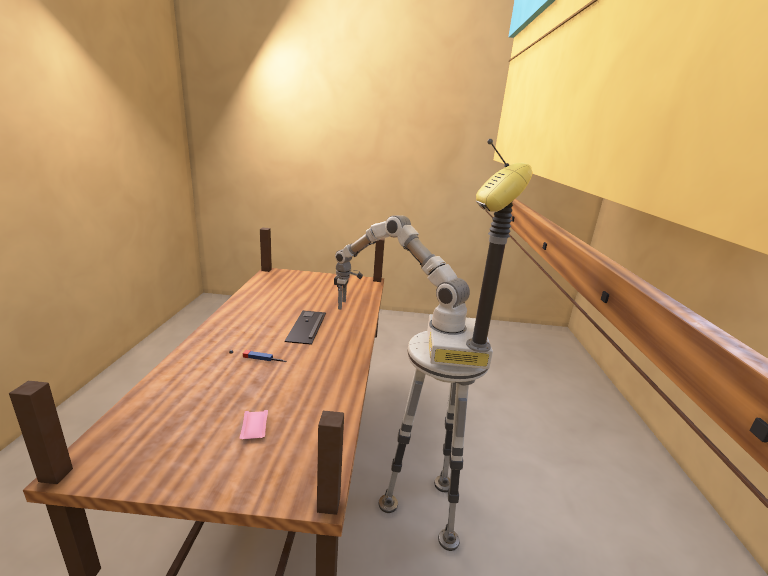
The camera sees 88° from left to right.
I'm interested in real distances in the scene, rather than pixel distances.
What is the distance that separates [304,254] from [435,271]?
8.632 ft

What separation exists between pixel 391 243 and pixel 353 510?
2.457 metres

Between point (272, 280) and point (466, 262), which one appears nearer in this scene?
point (272, 280)

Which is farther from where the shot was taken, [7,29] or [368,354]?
[7,29]

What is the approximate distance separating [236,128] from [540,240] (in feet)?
9.752

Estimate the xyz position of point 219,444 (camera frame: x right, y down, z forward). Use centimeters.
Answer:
(-51.5, 49.0, 124.3)

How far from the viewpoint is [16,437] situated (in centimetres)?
219.3

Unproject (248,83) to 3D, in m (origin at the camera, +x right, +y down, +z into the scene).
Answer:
(-1.165, -1.758, 3.415)

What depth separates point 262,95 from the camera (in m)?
3.443

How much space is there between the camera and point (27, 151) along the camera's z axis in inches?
82.82

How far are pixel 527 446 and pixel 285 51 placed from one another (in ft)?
11.510

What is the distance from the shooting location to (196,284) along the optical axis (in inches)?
158.27

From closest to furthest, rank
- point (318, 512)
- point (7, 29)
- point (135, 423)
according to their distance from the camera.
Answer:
point (318, 512) → point (135, 423) → point (7, 29)

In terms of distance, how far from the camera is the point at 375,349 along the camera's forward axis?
3368 millimetres

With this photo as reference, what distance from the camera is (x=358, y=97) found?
3403 mm

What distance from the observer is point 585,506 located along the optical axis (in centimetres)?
206.2

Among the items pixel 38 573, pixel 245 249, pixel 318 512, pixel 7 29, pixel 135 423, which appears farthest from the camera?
pixel 245 249

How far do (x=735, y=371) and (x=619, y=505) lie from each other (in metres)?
1.813

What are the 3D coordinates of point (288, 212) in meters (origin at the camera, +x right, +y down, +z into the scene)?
(-0.915, -0.724, 3.807)

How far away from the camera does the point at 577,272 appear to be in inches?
52.99

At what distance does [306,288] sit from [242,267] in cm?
185.8

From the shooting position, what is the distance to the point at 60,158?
2.308 m
